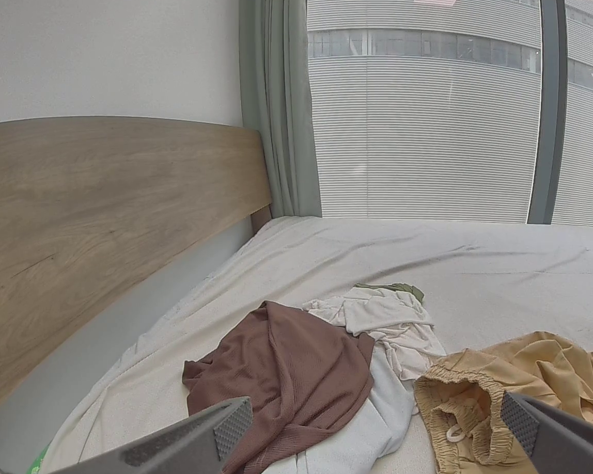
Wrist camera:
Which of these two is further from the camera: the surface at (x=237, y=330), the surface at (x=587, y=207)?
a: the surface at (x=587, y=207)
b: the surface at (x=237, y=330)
a
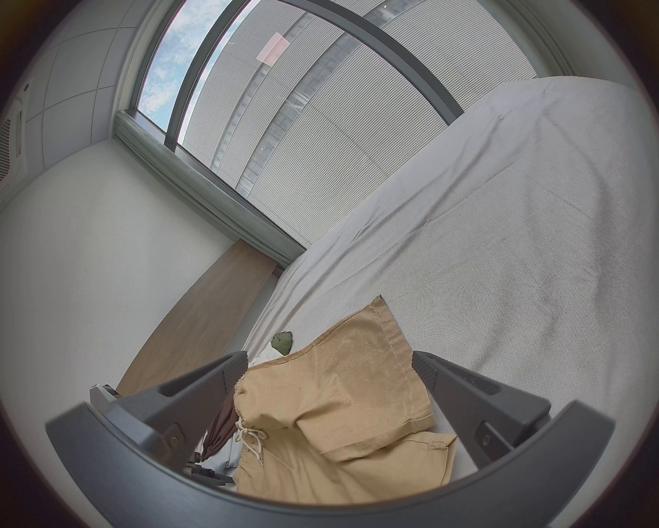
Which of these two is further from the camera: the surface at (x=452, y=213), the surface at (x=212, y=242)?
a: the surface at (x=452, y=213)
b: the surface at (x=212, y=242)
b
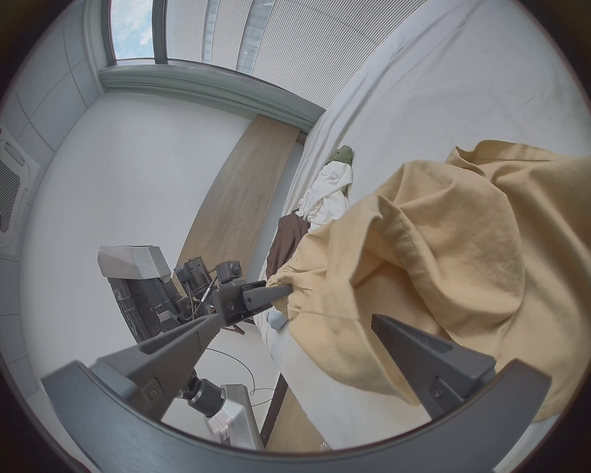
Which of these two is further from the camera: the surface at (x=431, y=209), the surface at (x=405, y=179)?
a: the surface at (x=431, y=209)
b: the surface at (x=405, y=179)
b
